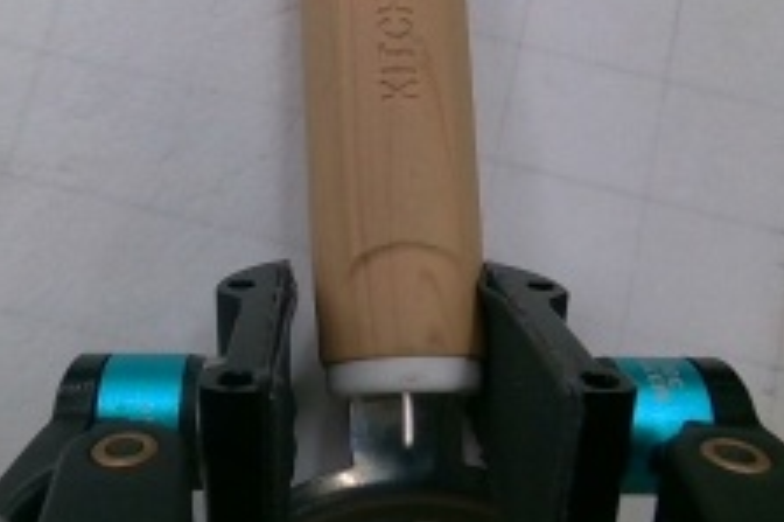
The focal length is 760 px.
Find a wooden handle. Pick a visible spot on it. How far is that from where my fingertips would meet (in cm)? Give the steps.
Where the fingertips would meet: pixel (376, 340), depth ≈ 11.4 cm
Wooden handle: pixel (386, 50), depth ≈ 9.0 cm
Forward = object depth - fingertip depth = 9.0 - 11.4 = -2.4 cm
Right of the fingertips ≈ -0.1 cm
Down from the fingertips ≈ -3.6 cm
Distance = √(forward² + right² + down²) = √((-2.4)² + (-0.1)² + (-3.6)²) = 4.3 cm
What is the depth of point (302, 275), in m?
0.113
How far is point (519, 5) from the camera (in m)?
0.121
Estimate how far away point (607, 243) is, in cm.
11.5
